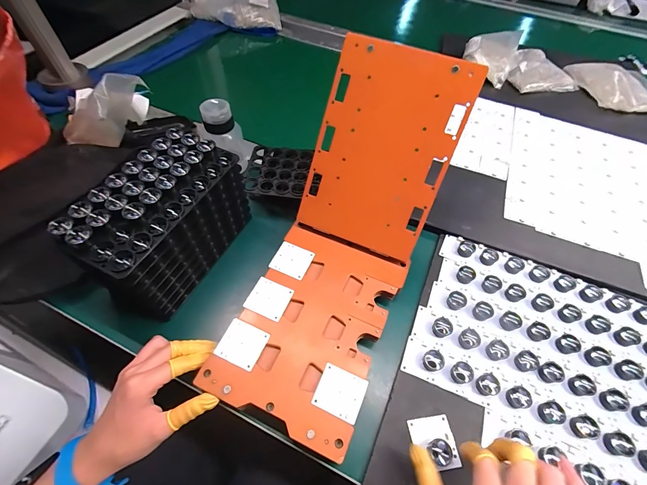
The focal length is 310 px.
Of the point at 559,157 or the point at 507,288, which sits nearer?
the point at 507,288

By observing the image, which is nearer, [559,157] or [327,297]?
[327,297]

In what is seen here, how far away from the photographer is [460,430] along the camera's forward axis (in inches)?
13.21

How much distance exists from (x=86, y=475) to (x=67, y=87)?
25.42 inches

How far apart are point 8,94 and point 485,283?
2.434 feet

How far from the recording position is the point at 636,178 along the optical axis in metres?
0.546

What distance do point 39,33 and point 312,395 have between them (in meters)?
0.752

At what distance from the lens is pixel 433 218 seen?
0.475 meters

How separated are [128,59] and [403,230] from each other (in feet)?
2.496

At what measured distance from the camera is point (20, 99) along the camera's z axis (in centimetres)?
47.8

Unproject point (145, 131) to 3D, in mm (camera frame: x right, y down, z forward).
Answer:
(-311, -194, 543)

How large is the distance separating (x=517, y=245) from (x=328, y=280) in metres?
0.294

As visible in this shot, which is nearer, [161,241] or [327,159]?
[161,241]

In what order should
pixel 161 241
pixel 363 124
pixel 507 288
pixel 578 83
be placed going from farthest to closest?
pixel 578 83 → pixel 507 288 → pixel 363 124 → pixel 161 241

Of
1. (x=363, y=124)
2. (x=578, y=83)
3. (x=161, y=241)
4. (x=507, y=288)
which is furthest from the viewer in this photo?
(x=578, y=83)

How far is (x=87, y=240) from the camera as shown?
0.997 ft

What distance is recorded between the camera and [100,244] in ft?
1.009

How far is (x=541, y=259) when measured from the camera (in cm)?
45.3

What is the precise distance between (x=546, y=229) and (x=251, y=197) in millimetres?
463

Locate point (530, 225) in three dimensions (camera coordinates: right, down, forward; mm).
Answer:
(320, -27, 482)

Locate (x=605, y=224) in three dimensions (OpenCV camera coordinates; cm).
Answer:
(43.9, -2.8, 48.4)

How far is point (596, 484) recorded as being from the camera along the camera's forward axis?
1.014 feet

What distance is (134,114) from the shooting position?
1.832ft
